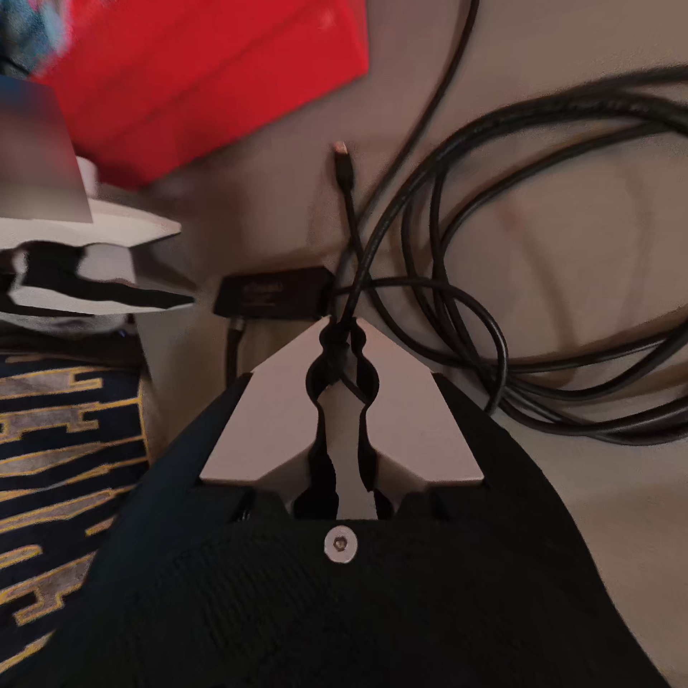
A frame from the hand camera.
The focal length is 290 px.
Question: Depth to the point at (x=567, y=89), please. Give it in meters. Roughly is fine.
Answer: 0.14 m or so.

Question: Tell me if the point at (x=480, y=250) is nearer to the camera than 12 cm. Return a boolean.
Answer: false

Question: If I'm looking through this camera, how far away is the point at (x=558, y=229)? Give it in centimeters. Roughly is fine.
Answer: Its depth is about 14 cm.

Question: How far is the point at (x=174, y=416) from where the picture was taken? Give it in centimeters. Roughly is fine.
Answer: The camera is 26 cm from the point at (x=174, y=416).

